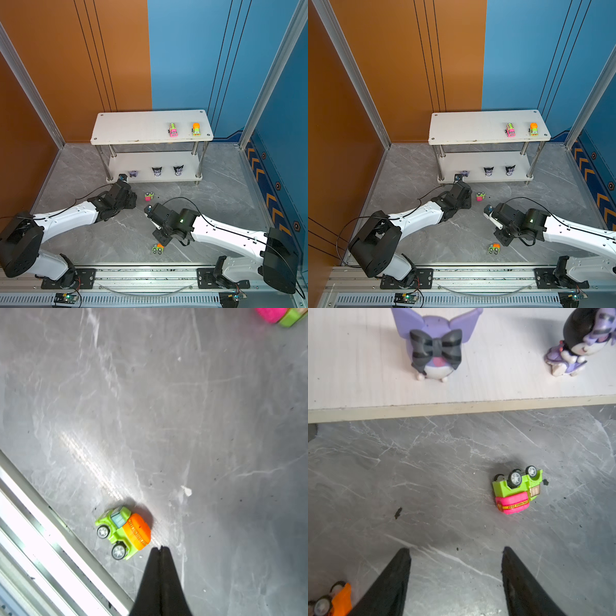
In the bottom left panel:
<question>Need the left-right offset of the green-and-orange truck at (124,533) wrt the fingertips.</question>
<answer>3.1 cm left</answer>
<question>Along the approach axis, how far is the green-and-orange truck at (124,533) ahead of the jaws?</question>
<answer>5.2 cm</answer>
